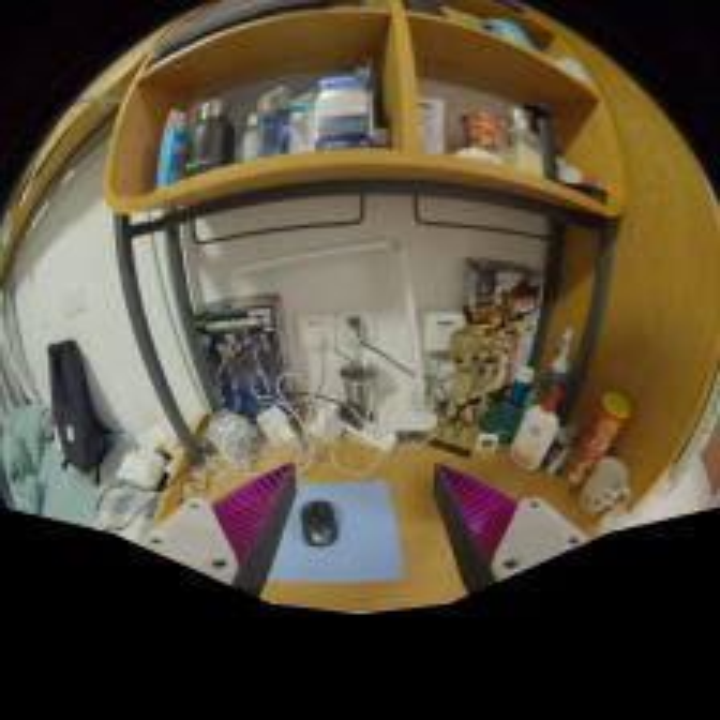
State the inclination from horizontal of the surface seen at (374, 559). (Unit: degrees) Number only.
0
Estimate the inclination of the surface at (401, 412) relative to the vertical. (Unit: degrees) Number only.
87
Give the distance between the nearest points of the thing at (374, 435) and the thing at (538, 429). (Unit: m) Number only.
0.25
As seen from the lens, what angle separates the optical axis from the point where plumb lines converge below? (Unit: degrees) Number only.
59
